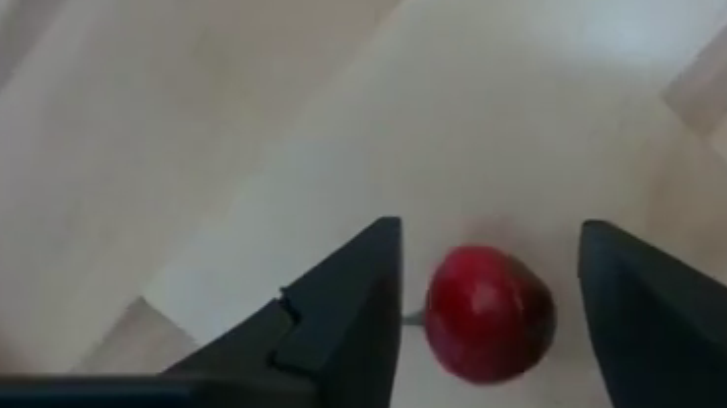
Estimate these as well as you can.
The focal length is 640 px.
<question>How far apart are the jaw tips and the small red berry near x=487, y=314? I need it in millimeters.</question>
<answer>Around 12 millimeters</answer>
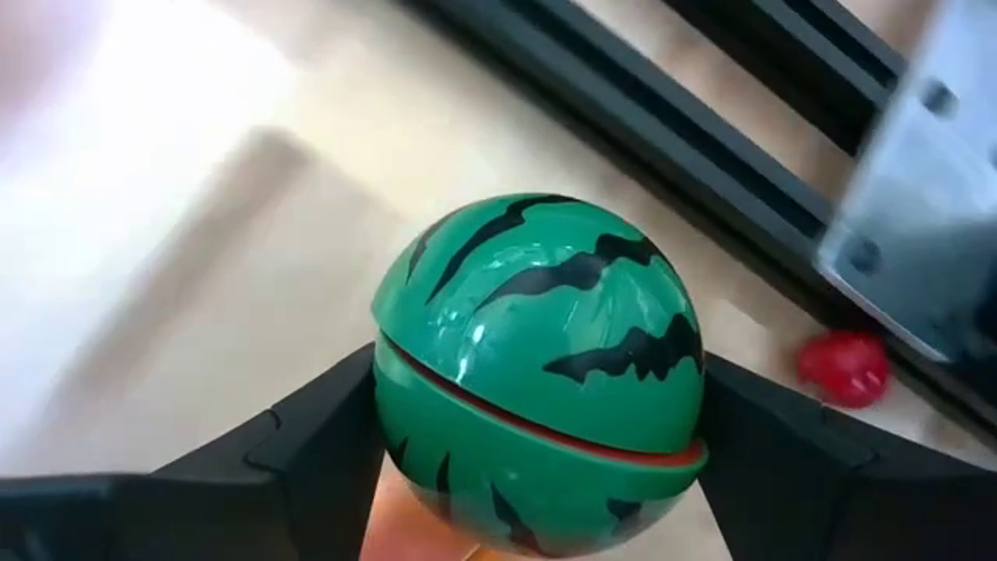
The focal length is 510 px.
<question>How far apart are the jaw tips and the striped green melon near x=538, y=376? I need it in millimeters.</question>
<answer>Around 39 millimeters</answer>
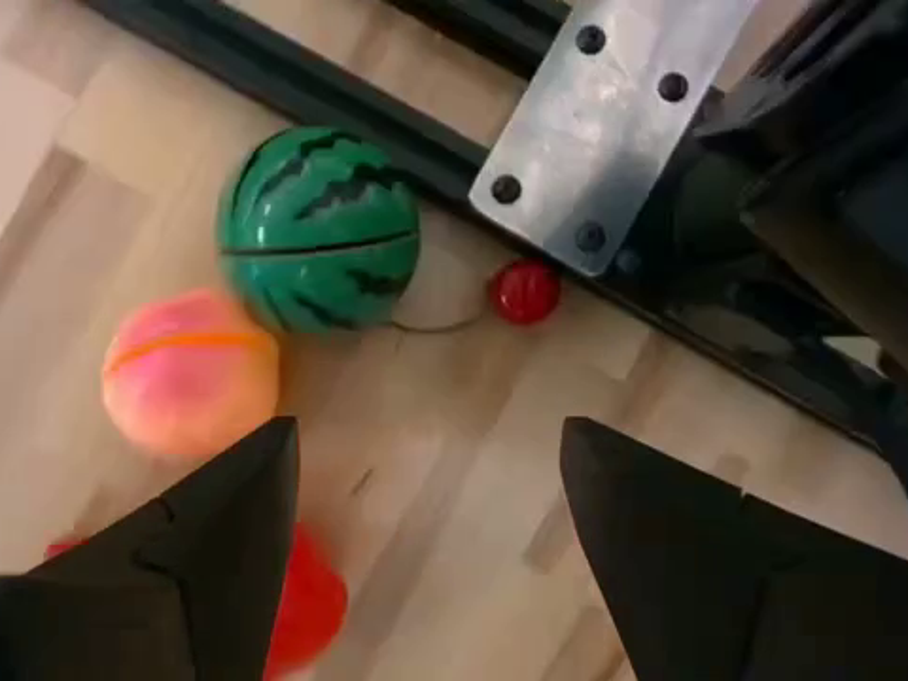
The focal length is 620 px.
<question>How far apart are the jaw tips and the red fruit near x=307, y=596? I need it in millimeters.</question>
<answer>Around 106 millimeters</answer>
